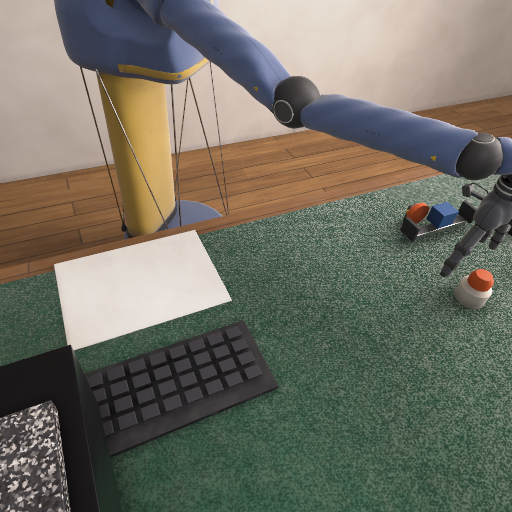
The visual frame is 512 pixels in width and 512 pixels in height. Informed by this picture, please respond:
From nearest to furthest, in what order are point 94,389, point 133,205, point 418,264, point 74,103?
point 94,389
point 418,264
point 133,205
point 74,103

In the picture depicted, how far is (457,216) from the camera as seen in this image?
1.27m

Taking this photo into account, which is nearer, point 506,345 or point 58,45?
point 506,345

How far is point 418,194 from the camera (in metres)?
1.38

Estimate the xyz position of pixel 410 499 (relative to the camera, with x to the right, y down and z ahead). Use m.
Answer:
(0.272, 0.429, 0.716)

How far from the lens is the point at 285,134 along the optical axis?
315.9 cm

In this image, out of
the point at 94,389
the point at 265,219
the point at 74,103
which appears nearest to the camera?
the point at 94,389

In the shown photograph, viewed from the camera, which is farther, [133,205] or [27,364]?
[133,205]

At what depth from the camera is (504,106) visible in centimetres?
382.7

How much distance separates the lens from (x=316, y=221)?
124.2 centimetres

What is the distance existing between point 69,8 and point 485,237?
131.9 cm

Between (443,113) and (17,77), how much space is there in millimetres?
3305

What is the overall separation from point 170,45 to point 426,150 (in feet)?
2.68

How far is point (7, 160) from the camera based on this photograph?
241.0 cm

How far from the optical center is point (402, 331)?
97.2 cm

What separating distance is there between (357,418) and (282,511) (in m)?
0.23

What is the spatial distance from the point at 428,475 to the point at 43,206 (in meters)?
2.34

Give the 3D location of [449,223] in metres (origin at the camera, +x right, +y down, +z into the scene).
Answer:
(0.573, -0.096, 1.203)

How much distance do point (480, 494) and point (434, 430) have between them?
123 millimetres

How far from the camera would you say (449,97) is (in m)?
3.68

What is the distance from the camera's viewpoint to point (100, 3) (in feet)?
3.88

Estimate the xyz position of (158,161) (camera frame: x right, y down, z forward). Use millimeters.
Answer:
(-421, -408, 1754)
